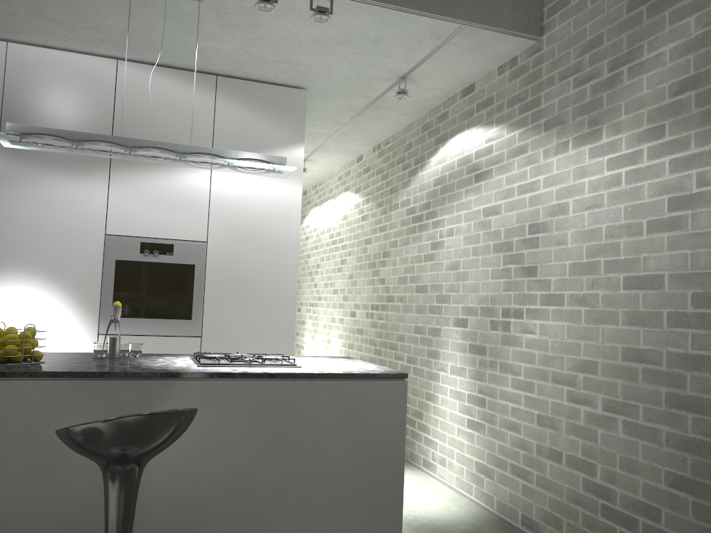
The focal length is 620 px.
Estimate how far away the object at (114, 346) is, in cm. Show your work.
Edges: (114, 336), (114, 358)
True span ≈ 11.4 cm
Span in pixels = 358 - 336 = 22 px
Distance = focal length × true span / span in pixels = 620 × 11.4 / 22 = 321.3 cm
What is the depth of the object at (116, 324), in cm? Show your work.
Edges: (114, 301), (111, 358)
True span ≈ 28.4 cm
Span in pixels = √((114 - 111)² + (358 - 301)²) = 57 px
Distance = focal length × true span / span in pixels = 620 × 28.4 / 57 = 308.9 cm
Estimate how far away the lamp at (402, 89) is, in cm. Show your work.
Edges: (402, 78), (405, 99)
True span ≈ 16.1 cm
Span in pixels = √((405 - 402)² + (99 - 78)²) = 21 px
Distance = focal length × true span / span in pixels = 620 × 16.1 / 21 = 475.3 cm
